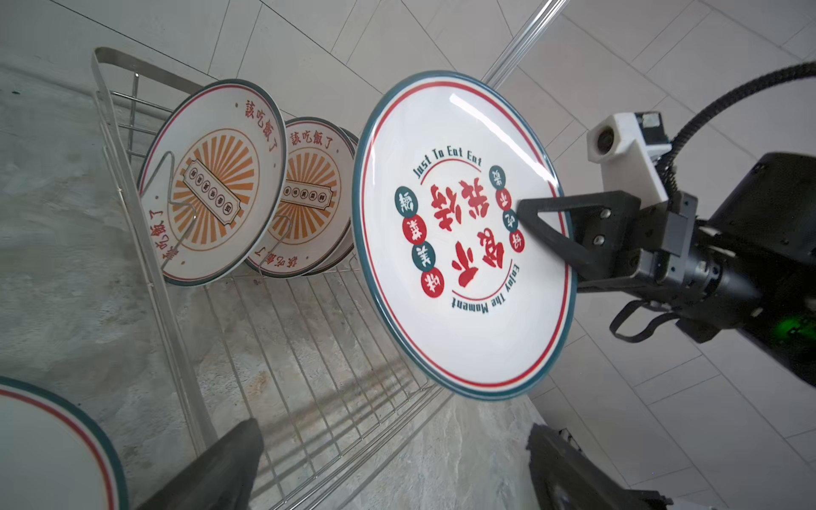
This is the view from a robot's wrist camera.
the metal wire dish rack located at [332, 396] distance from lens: 12.7 inches
